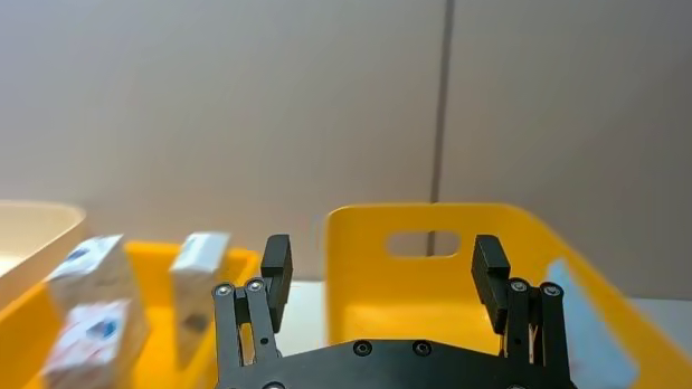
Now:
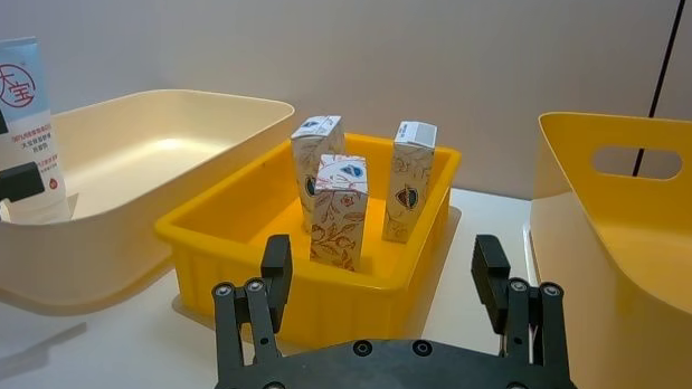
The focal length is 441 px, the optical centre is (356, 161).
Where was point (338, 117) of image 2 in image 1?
[117, 238]
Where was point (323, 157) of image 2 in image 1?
[75, 310]
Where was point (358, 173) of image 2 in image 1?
[108, 333]
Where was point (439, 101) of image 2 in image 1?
[244, 195]
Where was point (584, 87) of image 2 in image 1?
[375, 175]
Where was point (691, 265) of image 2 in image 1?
[476, 336]
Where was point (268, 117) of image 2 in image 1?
[57, 224]
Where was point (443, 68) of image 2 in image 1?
[242, 163]
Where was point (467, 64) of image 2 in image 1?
[266, 158]
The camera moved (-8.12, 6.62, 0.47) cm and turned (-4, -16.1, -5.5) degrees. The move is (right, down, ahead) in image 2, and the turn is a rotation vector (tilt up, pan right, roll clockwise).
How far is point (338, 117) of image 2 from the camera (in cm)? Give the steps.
Same point in image 1: (117, 238)
Lens distortion: small
Without the rotation = (117, 238) rotated by (4, 16.1, 5.5) degrees = (256, 185)
Parallax in x = 256 - 338 = -82 px
Pixels from centre = 256 - 356 = -100 px
Depth = (focal length × move right - pixels from centre × move ahead) / parallax = (441 × (-8.12) - (-100) × 0.47) / (-82) = (-3580.92 - (-47)) / (-82) = -3533.92 / (-82) = 43.1 cm
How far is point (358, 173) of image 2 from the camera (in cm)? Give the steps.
Same point in image 1: (108, 333)
Lens distortion: small
Without the rotation = (108, 333) rotated by (4, 16.1, 5.5) degrees = (244, 266)
Parallax in x = 244 - 358 = -114 px
Pixels from centre = 244 - 356 = -112 px
Depth = (focal length × move right - pixels from centre × move ahead) / parallax = (441 × (-8.12) - (-112) × 0.47) / (-114) = (-3580.92 - (-52.64)) / (-114) = -3528.28 / (-114) = 30.9 cm
